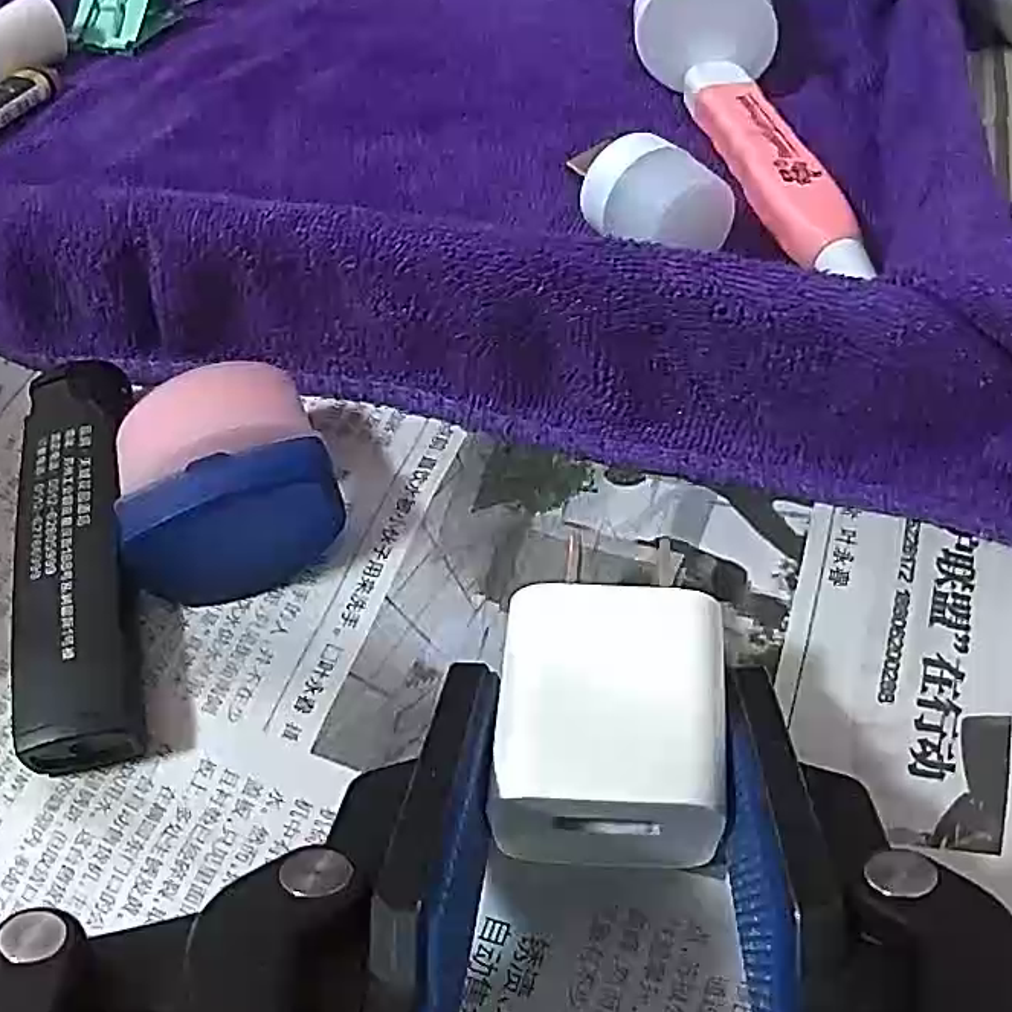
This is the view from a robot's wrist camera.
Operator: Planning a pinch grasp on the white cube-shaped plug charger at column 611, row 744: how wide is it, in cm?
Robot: 2.6 cm
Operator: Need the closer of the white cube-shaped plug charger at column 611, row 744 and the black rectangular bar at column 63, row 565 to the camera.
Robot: the white cube-shaped plug charger
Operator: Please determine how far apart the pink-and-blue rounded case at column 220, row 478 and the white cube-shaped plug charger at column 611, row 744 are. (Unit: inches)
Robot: 2.8 in
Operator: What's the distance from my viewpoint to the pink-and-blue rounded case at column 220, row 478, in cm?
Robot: 13.0 cm
